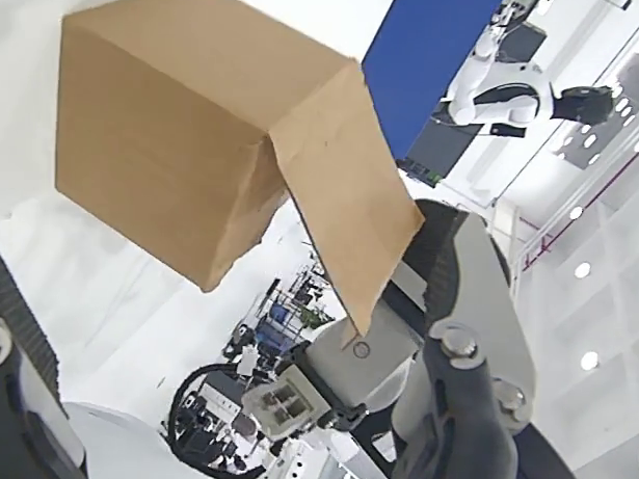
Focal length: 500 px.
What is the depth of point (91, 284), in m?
0.305
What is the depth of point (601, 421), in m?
5.496
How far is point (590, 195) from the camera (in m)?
7.041
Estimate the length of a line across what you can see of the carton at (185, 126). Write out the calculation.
Actual span: about 15.5 cm
Opposite edges: (59, 62), (408, 241)
Span in the image = sqrt((408 - 59)^2 + (241 - 62)^2) = 392 px
